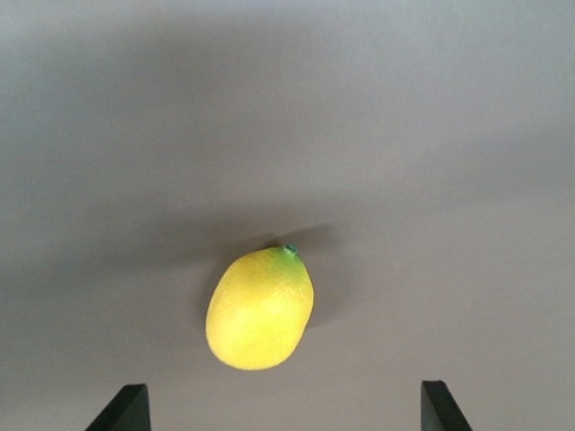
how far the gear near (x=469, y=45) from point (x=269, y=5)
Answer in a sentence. I can't find the gear in this picture.
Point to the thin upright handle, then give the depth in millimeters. I can't see the thin upright handle here.
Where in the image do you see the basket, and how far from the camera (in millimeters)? I can't spot any basket.
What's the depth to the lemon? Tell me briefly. 269 millimeters or so.
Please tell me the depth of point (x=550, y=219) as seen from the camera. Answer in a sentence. It's roughly 302 millimeters from the lens.
